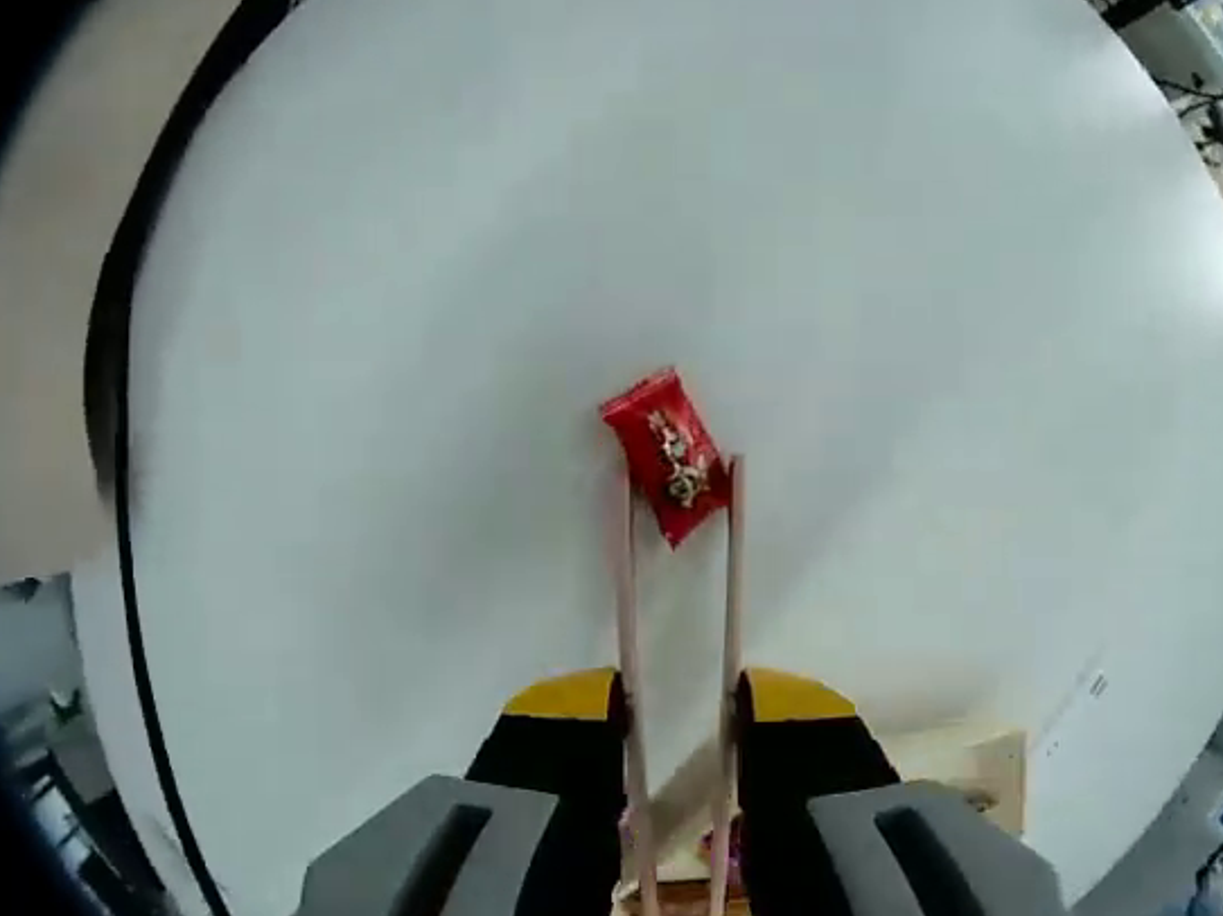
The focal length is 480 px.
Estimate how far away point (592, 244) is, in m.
0.129
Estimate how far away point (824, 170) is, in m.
0.134
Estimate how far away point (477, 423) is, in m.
0.130
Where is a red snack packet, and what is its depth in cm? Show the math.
Position in the image: (678, 468)
Edge pixels: (632, 388), (704, 518)
Size in the image = √((704 - 632)² + (518 - 388)²) = 149 px
Real size ≈ 4.0 cm
Depth = focal length · real size / size in the image = 480 · 4.0 / 149 = 12.9 cm
